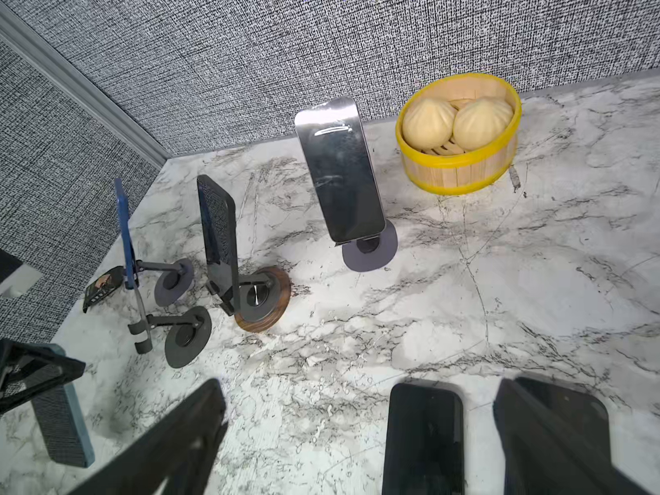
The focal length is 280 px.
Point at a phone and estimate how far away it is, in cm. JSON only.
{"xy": [329, 131], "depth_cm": 30.3}
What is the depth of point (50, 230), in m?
0.57
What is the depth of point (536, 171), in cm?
37.4
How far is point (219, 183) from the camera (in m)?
0.62
